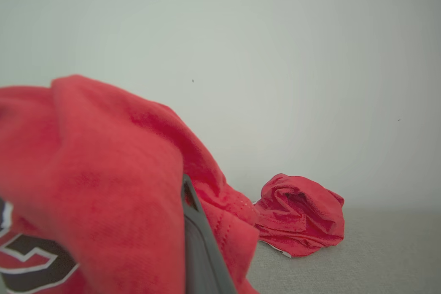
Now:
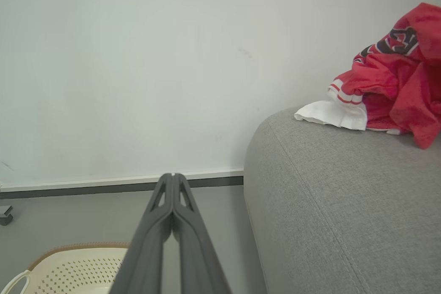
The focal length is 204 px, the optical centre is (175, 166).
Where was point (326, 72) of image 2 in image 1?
[262, 174]
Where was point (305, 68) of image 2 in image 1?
[244, 168]
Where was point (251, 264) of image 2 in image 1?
out of view
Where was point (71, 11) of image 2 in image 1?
[50, 77]
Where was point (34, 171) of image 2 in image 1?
out of view
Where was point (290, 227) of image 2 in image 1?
out of view
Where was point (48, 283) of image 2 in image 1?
out of view
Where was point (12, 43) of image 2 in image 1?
out of view
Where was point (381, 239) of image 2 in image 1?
out of view
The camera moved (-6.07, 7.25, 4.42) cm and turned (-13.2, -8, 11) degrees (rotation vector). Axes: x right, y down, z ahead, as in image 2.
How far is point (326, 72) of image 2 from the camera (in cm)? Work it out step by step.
Same point in image 1: (262, 174)
Lens distortion: too large to triangulate
Estimated depth ≈ 49.5 cm
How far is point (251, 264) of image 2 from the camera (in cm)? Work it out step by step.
Same point in image 1: out of view, so can't triangulate
Estimated depth ≈ 50.9 cm
